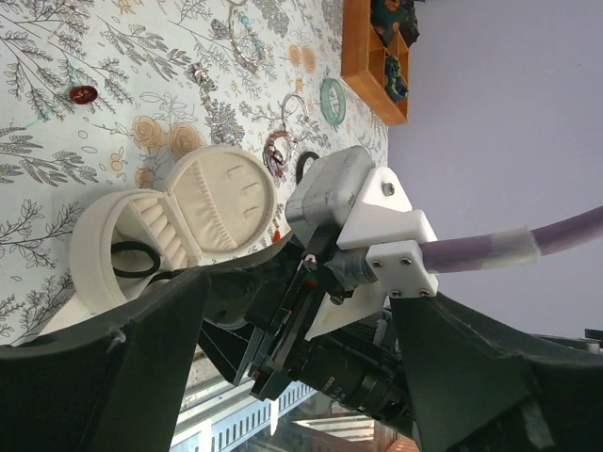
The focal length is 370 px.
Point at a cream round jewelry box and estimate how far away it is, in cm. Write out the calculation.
Position in the image: (214, 209)
Opposite edges: (69, 264), (272, 179)
Apparent span = √((272 − 69)² + (264 − 179)²) = 220 px
Actual span ≈ 17.4 cm
Depth = focal length × actual span / apparent span = 370 × 17.4 / 220 = 29.3 cm
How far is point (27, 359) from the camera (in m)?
0.053
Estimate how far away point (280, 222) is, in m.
0.482
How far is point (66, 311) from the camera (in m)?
0.252
